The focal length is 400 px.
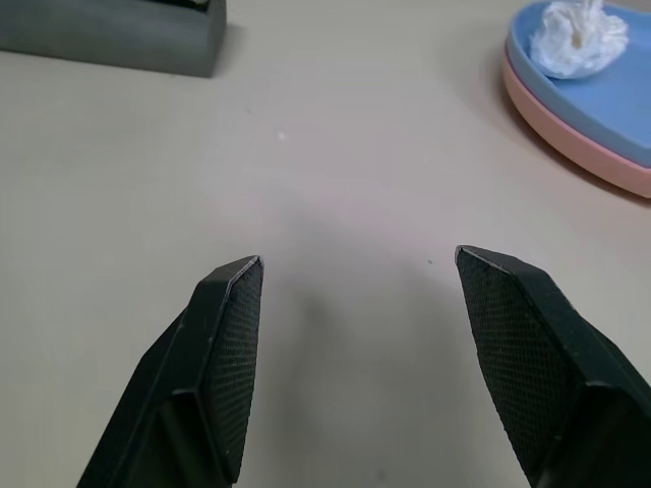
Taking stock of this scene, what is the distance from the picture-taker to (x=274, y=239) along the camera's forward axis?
0.170m

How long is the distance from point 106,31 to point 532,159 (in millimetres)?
248

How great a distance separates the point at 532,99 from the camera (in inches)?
8.78

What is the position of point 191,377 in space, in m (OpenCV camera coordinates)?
(-0.019, 0.020, 0.059)

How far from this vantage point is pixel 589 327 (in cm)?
6.3

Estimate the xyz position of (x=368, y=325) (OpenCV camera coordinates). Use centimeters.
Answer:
(1.7, 2.9, 14.4)

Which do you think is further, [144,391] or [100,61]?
[100,61]

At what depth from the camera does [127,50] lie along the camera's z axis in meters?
0.227

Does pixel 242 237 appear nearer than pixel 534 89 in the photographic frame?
Yes

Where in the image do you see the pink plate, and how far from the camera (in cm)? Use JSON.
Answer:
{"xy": [576, 144], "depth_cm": 21.2}

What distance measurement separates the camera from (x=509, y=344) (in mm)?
74

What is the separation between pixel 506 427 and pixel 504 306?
0.023 metres

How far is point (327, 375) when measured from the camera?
12.8 cm

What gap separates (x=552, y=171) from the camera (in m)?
0.220

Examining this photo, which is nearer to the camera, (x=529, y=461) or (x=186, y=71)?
(x=529, y=461)

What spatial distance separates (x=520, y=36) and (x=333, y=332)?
23.9cm

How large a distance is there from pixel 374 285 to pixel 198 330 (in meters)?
0.100

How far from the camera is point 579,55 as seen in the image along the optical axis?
243mm
